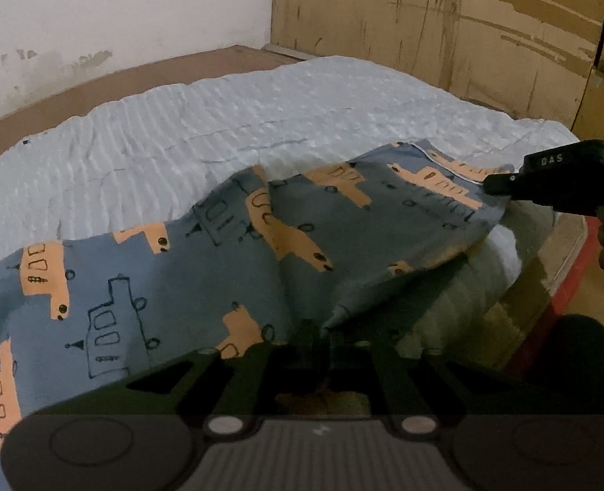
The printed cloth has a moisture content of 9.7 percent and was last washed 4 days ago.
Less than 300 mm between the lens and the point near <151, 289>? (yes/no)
Yes
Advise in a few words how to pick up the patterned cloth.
Pinch an edge and lift gently.
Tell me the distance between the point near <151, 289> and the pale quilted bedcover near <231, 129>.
Approx. 279 mm
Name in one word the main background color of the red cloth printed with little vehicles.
Blue-gray
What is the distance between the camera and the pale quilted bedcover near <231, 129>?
Approx. 410 mm
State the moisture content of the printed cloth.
The printed cloth has a moisture content of 9.7 percent.
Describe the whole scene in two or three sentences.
A cloth printed with cartoon vehicles lies across a bed with a pale, wrinkled cover. Black gripper parts fill the bottom edge, and another black gripper-like tool at the right holds or touches the far end of the cloth. A scuffed white wall and a worn, tan wooden-looking surface are in the background.
